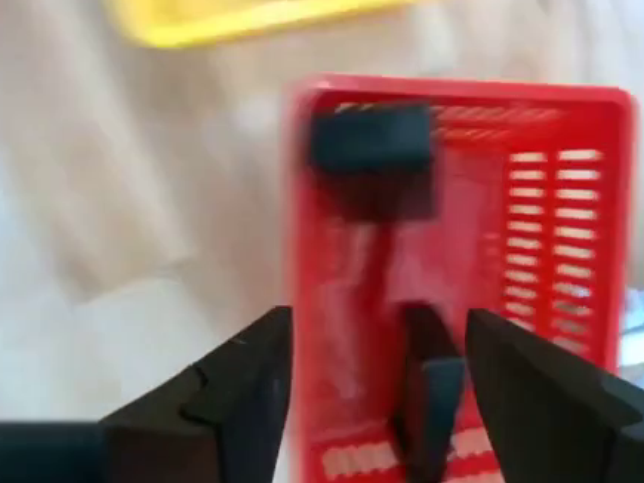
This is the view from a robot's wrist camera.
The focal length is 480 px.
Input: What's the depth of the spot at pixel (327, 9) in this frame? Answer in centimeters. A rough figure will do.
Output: 13 centimeters
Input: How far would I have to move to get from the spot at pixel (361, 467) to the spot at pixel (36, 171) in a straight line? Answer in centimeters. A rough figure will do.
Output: 16 centimeters
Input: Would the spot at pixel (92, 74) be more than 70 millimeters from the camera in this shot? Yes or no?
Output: yes
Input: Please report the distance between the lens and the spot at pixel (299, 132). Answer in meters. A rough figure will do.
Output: 0.13 meters
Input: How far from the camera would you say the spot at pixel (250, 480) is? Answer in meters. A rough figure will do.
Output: 0.07 meters
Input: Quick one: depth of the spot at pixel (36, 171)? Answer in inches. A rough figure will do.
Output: 7 inches
